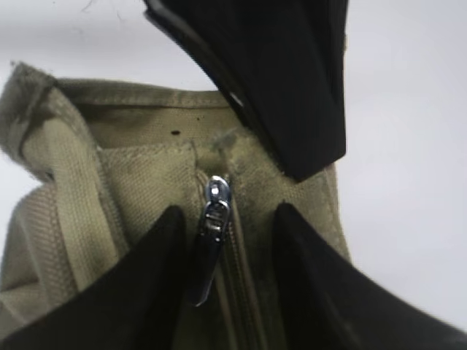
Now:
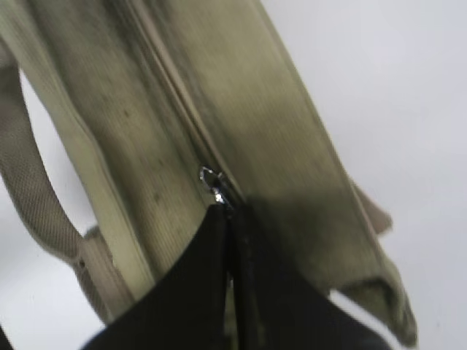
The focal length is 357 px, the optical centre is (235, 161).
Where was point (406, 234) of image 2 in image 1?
out of view
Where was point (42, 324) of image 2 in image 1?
out of view
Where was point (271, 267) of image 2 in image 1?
on the gripper
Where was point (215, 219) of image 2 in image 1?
on the gripper
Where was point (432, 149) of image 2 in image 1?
out of view
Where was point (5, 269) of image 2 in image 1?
out of view
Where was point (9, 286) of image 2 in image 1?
out of view
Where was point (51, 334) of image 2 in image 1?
out of view
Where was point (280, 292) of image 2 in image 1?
on the gripper
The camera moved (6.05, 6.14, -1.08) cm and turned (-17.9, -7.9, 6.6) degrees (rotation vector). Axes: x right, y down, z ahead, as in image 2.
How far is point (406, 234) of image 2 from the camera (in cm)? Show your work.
Match in image 1: out of view, so can't triangulate
Depth ≈ 27.6 cm
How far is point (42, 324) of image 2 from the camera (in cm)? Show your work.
Match in image 1: out of view, so can't triangulate
Depth ≈ 29.3 cm
